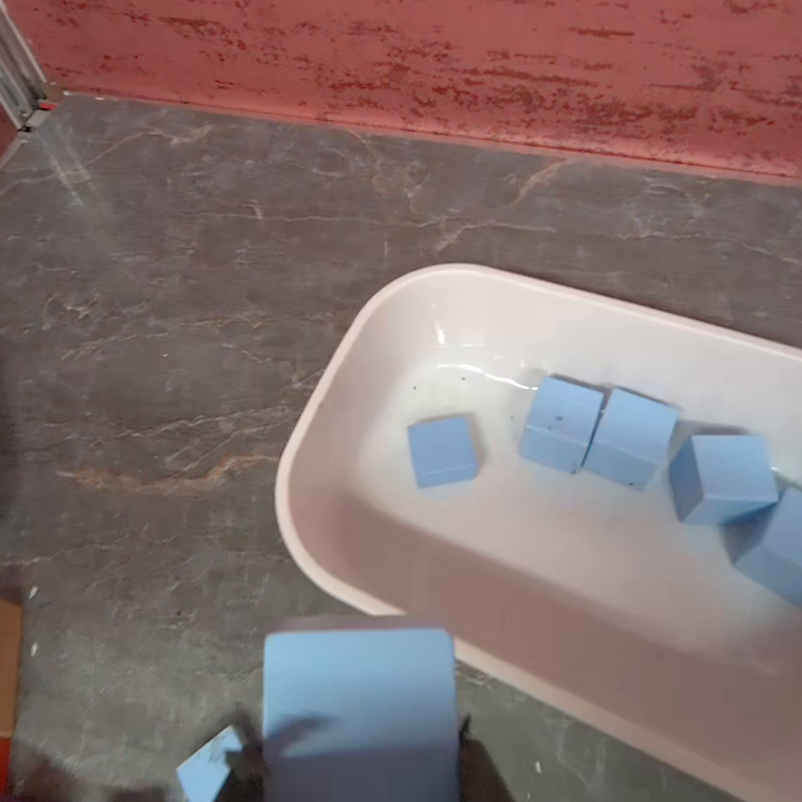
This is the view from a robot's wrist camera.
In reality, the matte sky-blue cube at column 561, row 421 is 3.0 centimeters wide.
